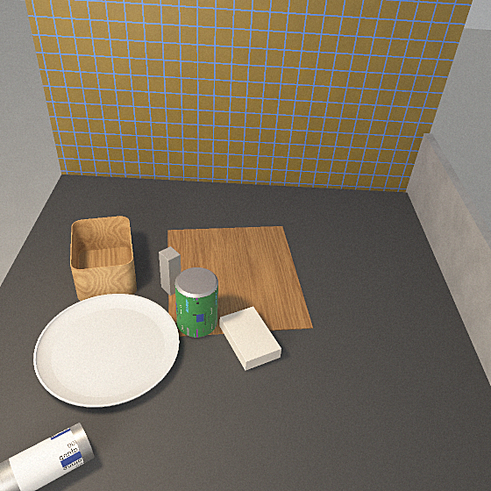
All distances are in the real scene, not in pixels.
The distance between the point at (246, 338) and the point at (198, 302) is 10.9 cm.
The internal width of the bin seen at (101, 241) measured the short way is 10.9 cm.
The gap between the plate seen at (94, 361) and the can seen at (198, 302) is 0.5 cm.
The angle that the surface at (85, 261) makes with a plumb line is 90 deg.
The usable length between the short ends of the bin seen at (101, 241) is 14.8 cm.
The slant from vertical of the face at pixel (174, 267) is 0 deg.
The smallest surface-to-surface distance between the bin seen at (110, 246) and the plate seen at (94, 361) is 0.6 cm.
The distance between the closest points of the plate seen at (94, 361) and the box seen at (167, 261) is 4.3 cm.
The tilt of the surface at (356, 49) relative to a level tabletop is 90 deg.
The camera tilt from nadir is 50 deg.
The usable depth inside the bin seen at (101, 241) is 8.2 cm.
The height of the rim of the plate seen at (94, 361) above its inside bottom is 1.3 cm.
